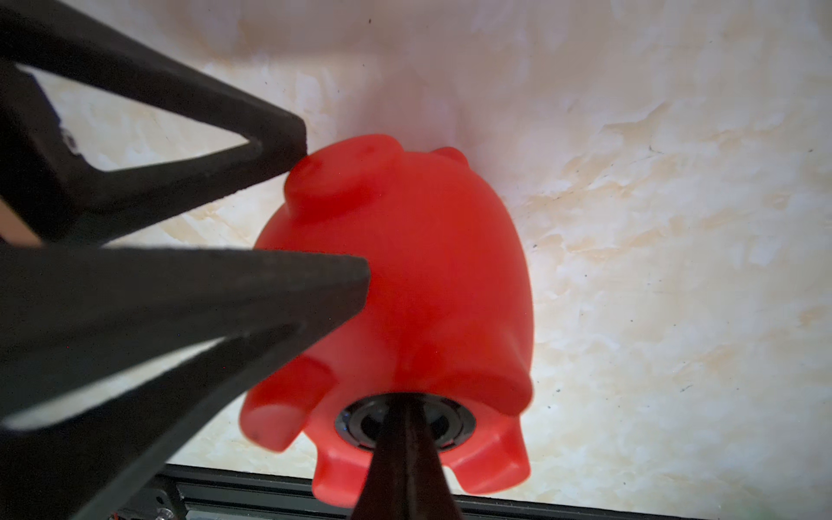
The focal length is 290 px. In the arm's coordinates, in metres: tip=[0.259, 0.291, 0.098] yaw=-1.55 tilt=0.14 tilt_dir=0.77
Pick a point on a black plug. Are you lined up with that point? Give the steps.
Black plug: at (356, 421)
Going straight down, the gripper lands at: (421, 283)
Offset right in the image ≈ -0.014 m
Offset up in the image ≈ 0.004 m
Image right, in the arm's axes = (cos(yaw), sin(yaw)) = (cos(-1.55), sin(-1.55)) = (0.021, -1.000)
Image up, in the arm's axes = (-sin(yaw), cos(yaw)) = (1.000, 0.021)
Move = offset right × image right + offset up × image up = -0.014 × (0.021, -1.000) + 0.004 × (1.000, 0.021) = (0.004, 0.014) m
Target = tip + move = (0.259, 0.291) + (0.004, 0.014) = (0.263, 0.305) m
Distance to move = √(0.004² + 0.014²) = 0.015 m
Lined up (within 0.02 m)? 0.015 < 0.02, so yes
